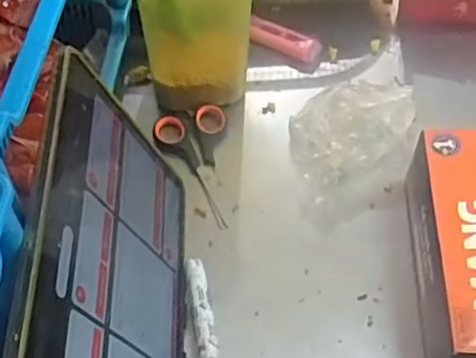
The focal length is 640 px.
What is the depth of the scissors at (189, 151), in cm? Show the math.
Edge pixels: (165, 113), (221, 229)
Physical size across the line of sight ~ 10.9 cm
Size in the image = sqrt((221 - 165)**2 + (229 - 113)**2) = 129 px
Distance from the camera = focal length * physical size / size in the image = 640 * 10.9 / 129 = 54.1 cm
